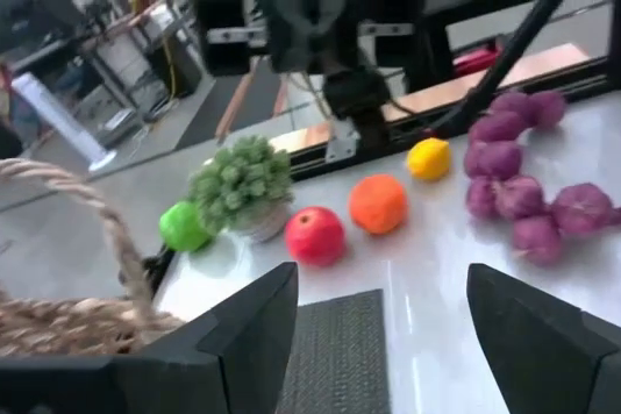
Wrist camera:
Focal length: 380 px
Suppose I rotate this shot 90° clockwise to make it portrait. Will the orange at pixel column 378, row 201 sit lower or higher in the frame than the handle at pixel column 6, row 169?
Answer: lower
If the handle were pushed to the left in the image, would it end up nearer the photo's centre?
Answer: no
Would the orange at pixel column 378, row 201 need a longer hook than the handle to pull it in to the camera?
Answer: yes
